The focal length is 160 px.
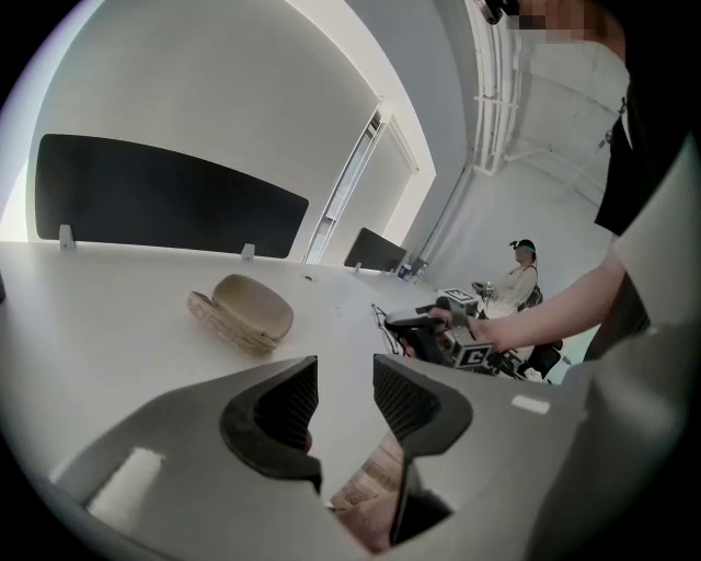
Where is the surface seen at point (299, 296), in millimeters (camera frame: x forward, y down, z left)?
(465, 54, 141)

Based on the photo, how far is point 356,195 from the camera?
1043mm

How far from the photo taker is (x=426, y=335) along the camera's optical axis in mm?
268

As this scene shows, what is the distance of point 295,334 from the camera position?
1.071 feet

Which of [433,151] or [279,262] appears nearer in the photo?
[279,262]

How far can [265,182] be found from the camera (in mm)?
407

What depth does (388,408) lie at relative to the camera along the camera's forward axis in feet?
0.274

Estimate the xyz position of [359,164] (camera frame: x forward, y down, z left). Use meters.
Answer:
(0.936, -0.720, -0.073)

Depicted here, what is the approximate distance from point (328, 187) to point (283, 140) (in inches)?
13.22

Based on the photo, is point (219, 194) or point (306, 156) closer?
point (219, 194)

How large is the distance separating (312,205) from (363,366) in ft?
2.530

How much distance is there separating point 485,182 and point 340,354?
373.1 centimetres

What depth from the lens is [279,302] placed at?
31.0 cm

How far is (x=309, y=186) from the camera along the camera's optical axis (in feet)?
2.396

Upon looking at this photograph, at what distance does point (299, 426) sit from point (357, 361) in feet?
0.972

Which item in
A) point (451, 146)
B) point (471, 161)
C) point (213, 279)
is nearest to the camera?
point (213, 279)

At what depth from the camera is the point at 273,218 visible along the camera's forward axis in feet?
1.602

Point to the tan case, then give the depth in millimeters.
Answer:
(241, 312), 282 millimeters
